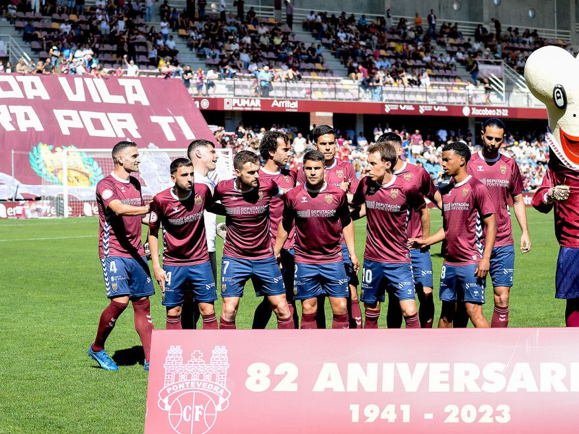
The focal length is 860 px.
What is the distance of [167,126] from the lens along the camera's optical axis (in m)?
34.1

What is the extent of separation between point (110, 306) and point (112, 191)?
1026 mm

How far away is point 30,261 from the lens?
1627cm

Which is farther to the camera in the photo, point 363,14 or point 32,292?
point 363,14

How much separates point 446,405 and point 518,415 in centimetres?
40

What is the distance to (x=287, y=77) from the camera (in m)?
39.3

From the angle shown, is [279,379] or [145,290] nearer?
[279,379]

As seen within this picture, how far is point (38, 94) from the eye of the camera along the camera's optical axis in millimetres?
32587

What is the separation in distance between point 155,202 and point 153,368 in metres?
2.46

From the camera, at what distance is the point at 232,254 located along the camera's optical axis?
7588 mm

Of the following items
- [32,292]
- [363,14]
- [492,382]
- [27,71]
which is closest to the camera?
[492,382]

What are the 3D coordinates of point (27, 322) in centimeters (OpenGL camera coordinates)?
(-307, -123, -1004)

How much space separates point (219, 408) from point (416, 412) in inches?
44.5

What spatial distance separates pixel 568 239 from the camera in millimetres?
7074

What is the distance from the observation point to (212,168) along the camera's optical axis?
8.16m

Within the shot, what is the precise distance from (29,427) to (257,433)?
6.20 feet

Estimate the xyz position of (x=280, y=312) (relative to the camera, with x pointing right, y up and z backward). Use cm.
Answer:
(-8, -84, -759)

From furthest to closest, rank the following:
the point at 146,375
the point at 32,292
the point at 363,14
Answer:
the point at 363,14
the point at 32,292
the point at 146,375

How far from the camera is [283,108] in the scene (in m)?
38.3

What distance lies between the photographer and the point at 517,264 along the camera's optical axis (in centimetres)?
1546

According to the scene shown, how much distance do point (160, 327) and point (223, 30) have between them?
33194 mm

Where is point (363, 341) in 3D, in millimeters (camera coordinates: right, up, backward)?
(437, -731, -5083)

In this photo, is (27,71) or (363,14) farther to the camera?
(363,14)
